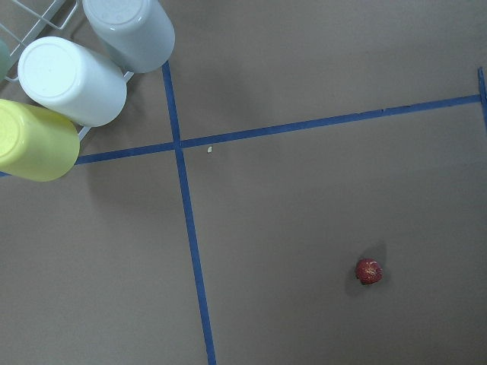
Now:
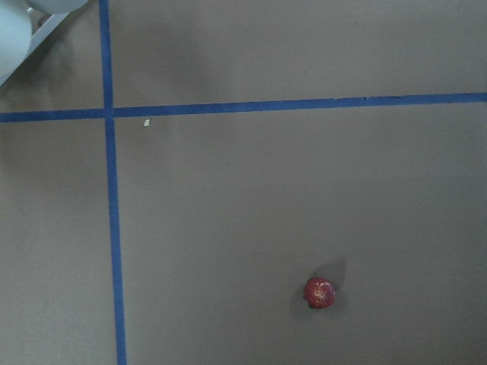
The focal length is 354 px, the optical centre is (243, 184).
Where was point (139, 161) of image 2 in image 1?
[207, 181]
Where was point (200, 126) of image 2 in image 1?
[253, 147]
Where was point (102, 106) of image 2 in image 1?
[171, 140]
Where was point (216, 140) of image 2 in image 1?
[267, 157]
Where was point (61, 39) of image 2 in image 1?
[133, 90]
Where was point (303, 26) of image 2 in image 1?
[326, 58]
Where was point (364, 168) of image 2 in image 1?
[389, 165]
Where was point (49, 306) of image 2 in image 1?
[144, 311]
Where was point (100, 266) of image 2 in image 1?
[183, 272]
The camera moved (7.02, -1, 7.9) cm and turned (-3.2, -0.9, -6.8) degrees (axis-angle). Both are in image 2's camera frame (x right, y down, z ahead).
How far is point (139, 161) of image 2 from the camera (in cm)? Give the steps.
Same point in image 1: (207, 181)
Lens distortion: small
Without the rotation = (207, 181) rotated by (3.2, 0.9, 6.8) degrees = (214, 157)
Disparity in x = 214 - 139 = 75 px
Pixels from centre = 214 - 243 = -29 px
Depth = (focal length · move right - pixels from centre · move ahead) / disparity = (354 · 7.02 - (-29) · 7.9) / 75 = (2485.08 - (-229.1)) / 75 = 2714.18 / 75 = 36.2 cm
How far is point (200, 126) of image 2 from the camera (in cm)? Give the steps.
Same point in image 1: (253, 147)
Lens distortion: small
Without the rotation = (253, 147) rotated by (3.2, 0.9, 6.8) degrees = (264, 129)
Disparity in x = 264 - 200 = 64 px
Pixels from centre = 264 - 243 = 21 px
Depth = (focal length · move right - pixels from centre · move ahead) / disparity = (354 · 7.02 - 21 · 7.9) / 64 = (2485.08 - 165.9) / 64 = 2319.18 / 64 = 36.2 cm
